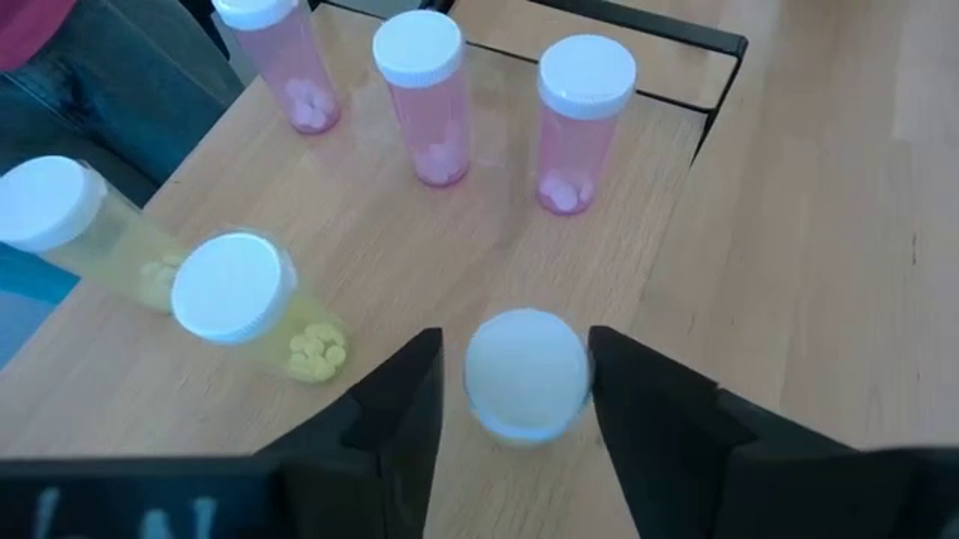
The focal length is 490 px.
Operator: Keeping the white cap located at 588,65 visible while masking the round cap located at 51,189, from which side of the image should a card slide in: right or left?
Robot: left
Operator: In the image, which direction should the white cap located at 588,65 be nudged to increase its distance from the bottle located at 71,222, left or right?
Robot: right
Operator: In a left-to-right mirrored copy of this picture, which half holds the round cap located at 51,189: left or right?
Robot: right
Operator: Relative to the gripper, which way, right or left in the camera view, is the bottle located at 71,222's sideways misalignment?
Robot: left
